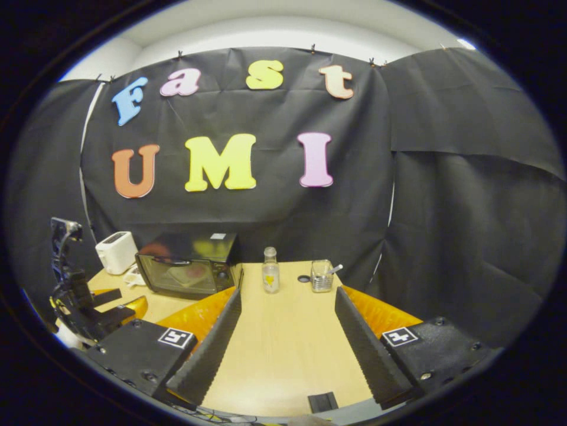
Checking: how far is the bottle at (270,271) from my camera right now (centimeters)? 61.3 cm
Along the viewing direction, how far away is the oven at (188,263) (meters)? 0.513 m
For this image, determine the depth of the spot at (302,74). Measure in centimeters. 78.0 cm
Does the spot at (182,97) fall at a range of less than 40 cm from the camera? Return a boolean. false
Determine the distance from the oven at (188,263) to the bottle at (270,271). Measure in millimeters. 276 mm
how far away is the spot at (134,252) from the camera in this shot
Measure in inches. 30.4 in
